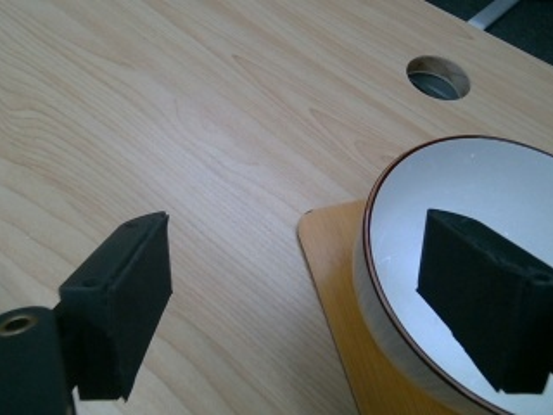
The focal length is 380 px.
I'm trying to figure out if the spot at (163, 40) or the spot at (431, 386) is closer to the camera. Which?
In this photo, of the spot at (163, 40) and the spot at (431, 386), the one closer to the camera is the spot at (431, 386).

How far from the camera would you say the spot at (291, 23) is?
In camera coordinates, the spot at (291, 23) has a depth of 306 millimetres.

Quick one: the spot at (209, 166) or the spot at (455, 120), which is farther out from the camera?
Between the spot at (455, 120) and the spot at (209, 166), the object deeper in the scene is the spot at (455, 120).

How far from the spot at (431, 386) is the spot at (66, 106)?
The spot at (66, 106) and the spot at (431, 386) sit about 252 millimetres from each other.

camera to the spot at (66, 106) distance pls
From the viewpoint of this photo, the spot at (66, 106) is 238 millimetres away.

